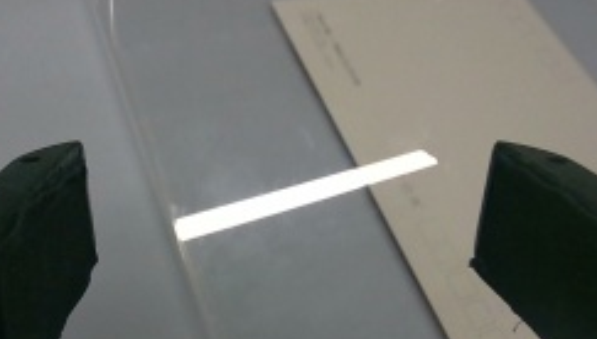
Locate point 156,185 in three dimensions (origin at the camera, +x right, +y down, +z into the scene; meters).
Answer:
(-0.047, 0.005, 0.173)

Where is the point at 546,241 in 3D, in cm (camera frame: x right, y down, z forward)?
(4.1, 1.2, 9.1)

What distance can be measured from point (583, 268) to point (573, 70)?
206mm

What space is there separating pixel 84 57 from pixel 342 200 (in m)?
0.11

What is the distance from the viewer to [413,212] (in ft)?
0.63

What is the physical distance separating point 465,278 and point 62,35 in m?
0.17

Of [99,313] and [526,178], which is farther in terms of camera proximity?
[99,313]

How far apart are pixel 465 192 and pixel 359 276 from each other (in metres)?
0.06

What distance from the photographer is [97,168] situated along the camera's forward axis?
0.563 ft

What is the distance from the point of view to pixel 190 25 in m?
0.22

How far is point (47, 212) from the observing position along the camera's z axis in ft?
0.26

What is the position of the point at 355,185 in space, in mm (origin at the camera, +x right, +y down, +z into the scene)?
(20, 6, 194)

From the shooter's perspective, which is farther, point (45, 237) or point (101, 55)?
point (101, 55)

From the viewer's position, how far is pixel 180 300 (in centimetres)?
15.4

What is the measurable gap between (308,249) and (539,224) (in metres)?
0.09

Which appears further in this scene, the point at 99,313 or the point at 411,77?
the point at 411,77

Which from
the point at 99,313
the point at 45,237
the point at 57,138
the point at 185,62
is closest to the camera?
the point at 45,237

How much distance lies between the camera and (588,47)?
10.79 inches

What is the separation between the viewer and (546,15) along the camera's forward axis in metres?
0.28

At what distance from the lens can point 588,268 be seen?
0.272ft

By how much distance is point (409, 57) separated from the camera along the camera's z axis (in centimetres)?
23.7

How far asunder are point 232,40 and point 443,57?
0.09 meters

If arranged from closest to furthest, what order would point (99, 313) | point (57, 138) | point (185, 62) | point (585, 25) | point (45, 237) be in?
1. point (45, 237)
2. point (99, 313)
3. point (57, 138)
4. point (185, 62)
5. point (585, 25)
